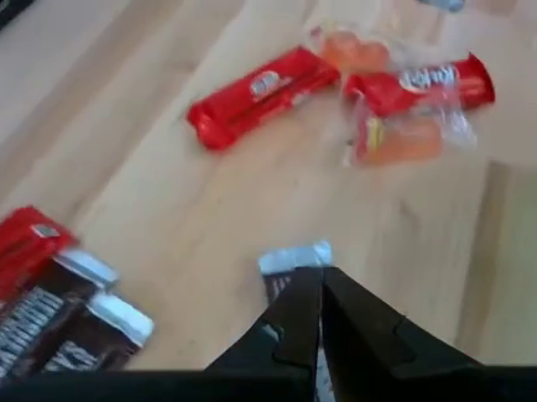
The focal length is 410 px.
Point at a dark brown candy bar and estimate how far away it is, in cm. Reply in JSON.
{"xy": [108, 334], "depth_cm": 16.0}
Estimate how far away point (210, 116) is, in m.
0.216
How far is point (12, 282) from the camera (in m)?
0.167
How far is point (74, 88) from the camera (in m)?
0.239
